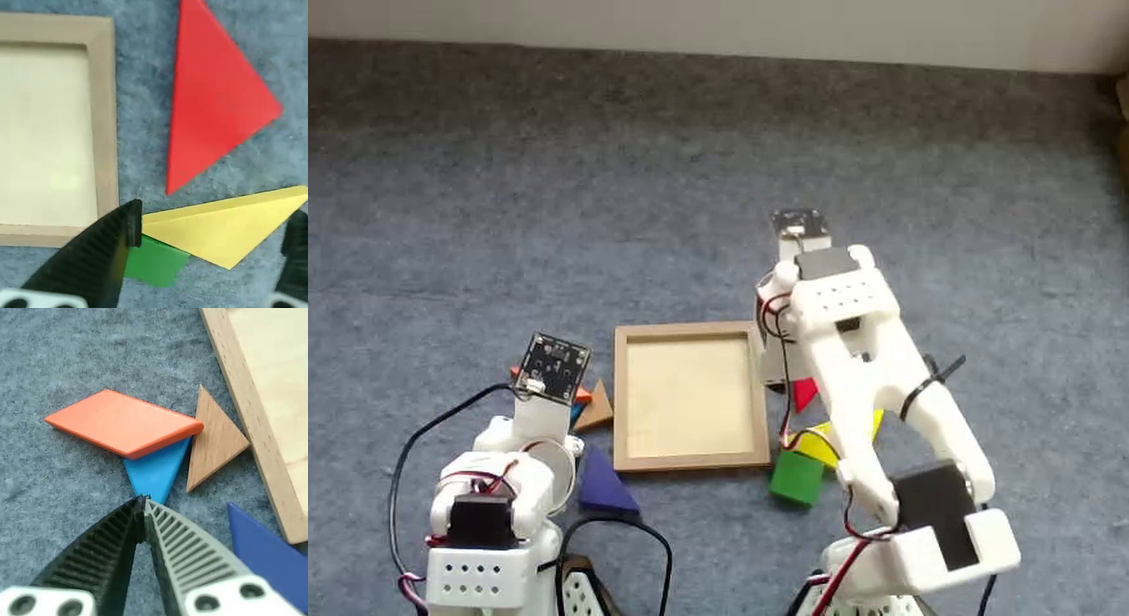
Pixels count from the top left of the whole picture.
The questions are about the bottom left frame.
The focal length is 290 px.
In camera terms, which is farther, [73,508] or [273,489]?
[73,508]

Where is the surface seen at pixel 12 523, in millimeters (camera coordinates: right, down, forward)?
(-68, 30, 143)

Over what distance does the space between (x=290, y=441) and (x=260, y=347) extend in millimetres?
43

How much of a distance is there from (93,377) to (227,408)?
0.066 m

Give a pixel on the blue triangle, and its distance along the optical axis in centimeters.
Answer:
[156, 471], 12.4 centimeters

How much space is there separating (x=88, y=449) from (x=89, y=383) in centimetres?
3.2

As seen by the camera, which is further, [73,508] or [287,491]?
[73,508]

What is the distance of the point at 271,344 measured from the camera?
126 millimetres

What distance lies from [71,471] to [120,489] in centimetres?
2.6

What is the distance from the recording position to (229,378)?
125mm

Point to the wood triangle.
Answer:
(214,439)

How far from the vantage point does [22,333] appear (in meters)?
0.150

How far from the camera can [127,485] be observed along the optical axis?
0.442 feet

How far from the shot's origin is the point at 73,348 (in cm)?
14.4

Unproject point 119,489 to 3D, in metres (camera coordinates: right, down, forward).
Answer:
(-0.016, 0.013, 0.135)

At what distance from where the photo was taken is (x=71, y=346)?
0.144 metres

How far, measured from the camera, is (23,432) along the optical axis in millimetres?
146

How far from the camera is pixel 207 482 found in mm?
129

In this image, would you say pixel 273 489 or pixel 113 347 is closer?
pixel 273 489
